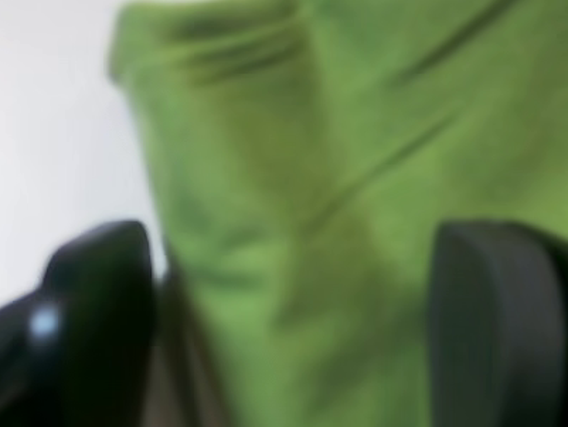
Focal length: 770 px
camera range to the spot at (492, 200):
12.3 centimetres
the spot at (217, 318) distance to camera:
10.9 centimetres
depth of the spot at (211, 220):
11.2 centimetres
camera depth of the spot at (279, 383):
10.6 centimetres
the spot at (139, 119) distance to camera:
12.1 centimetres
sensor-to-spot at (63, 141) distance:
12.2 centimetres
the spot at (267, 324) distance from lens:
10.8 centimetres
